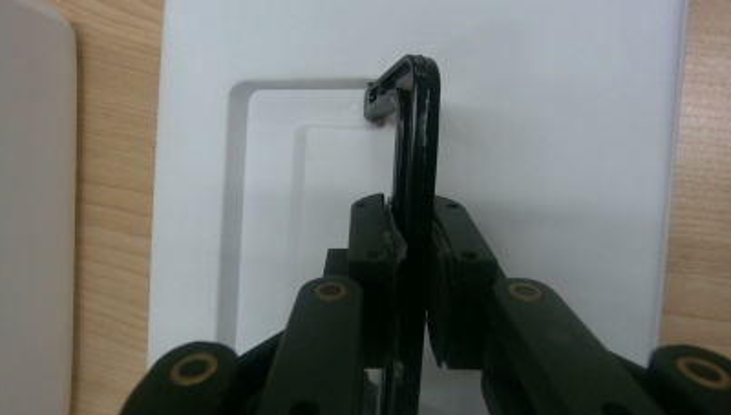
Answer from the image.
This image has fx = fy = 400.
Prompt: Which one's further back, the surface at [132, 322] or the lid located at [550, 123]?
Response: The surface at [132, 322].

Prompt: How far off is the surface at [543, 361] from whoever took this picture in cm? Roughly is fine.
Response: 6 centimetres.

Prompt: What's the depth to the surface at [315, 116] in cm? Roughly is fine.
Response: 14 centimetres.

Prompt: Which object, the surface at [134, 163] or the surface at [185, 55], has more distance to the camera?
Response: The surface at [134, 163].

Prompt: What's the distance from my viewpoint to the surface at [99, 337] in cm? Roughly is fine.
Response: 20 centimetres.

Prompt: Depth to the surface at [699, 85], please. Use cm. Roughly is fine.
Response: 13 centimetres.

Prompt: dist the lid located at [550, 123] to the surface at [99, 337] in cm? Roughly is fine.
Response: 23 centimetres.

